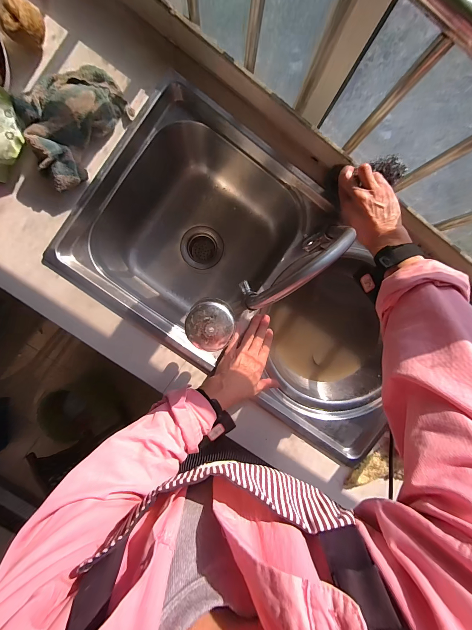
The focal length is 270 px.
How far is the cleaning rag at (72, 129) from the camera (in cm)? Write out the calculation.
Opposite edges: (31, 148), (123, 94)
Physical size ~ 17.9 cm
Apparent size = sqrt((123 - 31)**2 + (148 - 94)**2) = 107 px
Distance from the camera = focal length * physical size / apparent size = 270 * 17.9 / 107 = 45.2 cm
